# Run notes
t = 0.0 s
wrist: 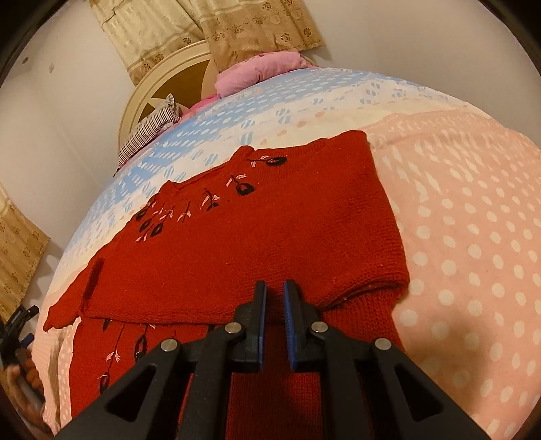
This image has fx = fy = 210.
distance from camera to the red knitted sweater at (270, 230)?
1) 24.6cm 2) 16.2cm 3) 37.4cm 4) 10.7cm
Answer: 2)
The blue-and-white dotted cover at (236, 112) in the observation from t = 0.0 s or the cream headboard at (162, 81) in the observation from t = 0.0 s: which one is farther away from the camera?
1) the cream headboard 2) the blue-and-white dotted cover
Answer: 1)
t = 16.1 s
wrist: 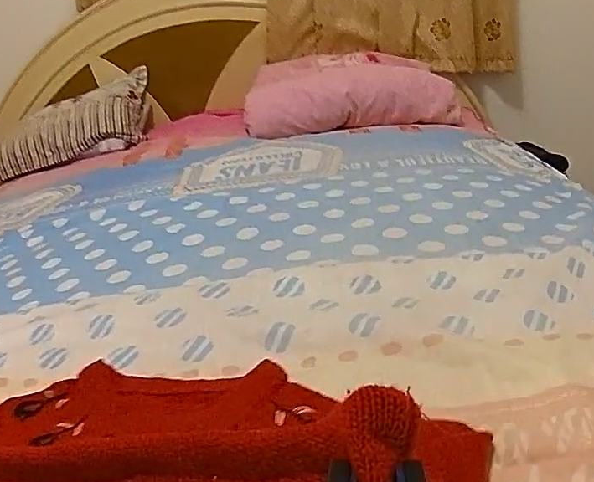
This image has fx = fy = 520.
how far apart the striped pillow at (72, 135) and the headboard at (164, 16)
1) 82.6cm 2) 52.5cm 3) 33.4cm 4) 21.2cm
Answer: 2)
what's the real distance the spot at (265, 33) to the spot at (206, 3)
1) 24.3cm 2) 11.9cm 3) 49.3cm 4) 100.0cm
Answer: 1)
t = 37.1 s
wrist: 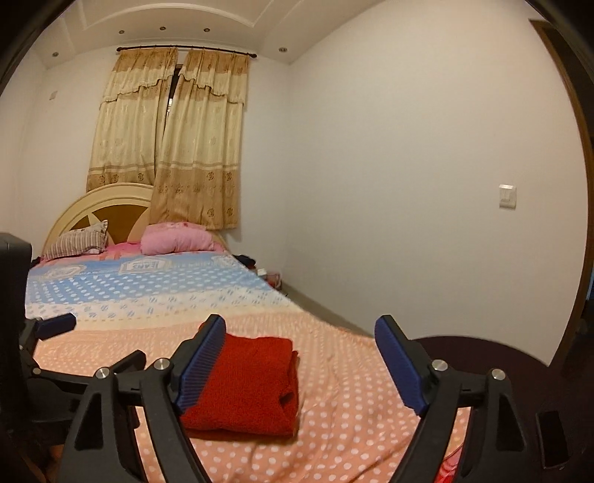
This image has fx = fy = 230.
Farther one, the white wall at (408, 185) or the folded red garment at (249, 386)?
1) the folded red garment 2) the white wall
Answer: 2)
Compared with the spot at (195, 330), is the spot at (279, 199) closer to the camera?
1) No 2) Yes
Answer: 1)
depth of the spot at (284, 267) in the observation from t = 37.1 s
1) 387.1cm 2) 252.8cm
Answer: 2)
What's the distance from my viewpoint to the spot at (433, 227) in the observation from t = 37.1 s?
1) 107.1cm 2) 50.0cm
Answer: 1)
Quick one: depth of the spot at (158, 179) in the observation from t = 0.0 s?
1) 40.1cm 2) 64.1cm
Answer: 1)
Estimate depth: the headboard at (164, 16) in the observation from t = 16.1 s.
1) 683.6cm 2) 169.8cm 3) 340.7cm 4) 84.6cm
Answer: 2)
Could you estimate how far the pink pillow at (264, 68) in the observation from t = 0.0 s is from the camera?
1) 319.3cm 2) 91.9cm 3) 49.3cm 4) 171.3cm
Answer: 2)
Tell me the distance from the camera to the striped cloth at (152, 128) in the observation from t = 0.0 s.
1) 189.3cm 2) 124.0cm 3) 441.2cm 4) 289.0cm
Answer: 2)
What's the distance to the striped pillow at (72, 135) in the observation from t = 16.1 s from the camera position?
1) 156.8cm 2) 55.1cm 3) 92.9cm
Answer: 1)
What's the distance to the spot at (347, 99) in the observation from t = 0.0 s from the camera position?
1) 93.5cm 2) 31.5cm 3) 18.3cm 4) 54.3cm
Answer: 2)
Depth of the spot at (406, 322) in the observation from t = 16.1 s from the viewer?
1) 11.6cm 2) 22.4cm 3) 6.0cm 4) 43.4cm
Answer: 4)
